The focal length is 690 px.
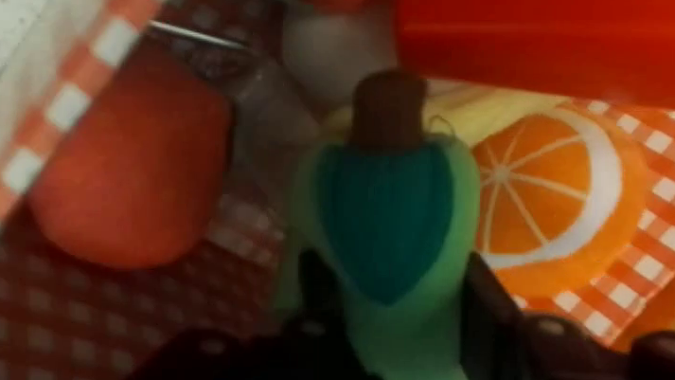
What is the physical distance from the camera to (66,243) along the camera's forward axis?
6.16 inches

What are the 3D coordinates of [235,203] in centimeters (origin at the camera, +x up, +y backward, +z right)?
(-0.4, -22.3, -3.3)

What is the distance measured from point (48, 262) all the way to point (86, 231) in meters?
0.016

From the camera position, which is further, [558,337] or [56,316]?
[56,316]

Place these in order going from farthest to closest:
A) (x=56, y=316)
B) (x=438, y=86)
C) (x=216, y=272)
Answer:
(x=216, y=272), (x=438, y=86), (x=56, y=316)

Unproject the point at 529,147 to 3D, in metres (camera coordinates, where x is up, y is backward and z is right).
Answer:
(0.011, -0.192, 0.050)

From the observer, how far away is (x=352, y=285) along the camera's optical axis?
150 millimetres

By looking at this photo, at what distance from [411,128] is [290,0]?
0.043m

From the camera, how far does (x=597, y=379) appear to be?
0.109 meters

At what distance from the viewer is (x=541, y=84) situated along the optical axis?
0.526 ft

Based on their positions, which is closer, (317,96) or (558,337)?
(558,337)

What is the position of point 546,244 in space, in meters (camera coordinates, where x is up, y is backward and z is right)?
(-0.014, -0.187, 0.053)

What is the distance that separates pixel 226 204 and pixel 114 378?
83 millimetres

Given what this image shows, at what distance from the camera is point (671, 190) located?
0.215 meters

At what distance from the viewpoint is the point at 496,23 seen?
148 mm

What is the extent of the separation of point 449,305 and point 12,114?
0.096 metres

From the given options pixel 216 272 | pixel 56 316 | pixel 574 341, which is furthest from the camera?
pixel 216 272

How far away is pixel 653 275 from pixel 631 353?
0.303 ft

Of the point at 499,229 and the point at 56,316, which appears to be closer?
the point at 56,316

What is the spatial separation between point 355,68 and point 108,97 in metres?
0.063

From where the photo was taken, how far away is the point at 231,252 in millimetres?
234

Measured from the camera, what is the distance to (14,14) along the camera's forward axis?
0.171 meters

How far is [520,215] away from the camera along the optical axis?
189mm
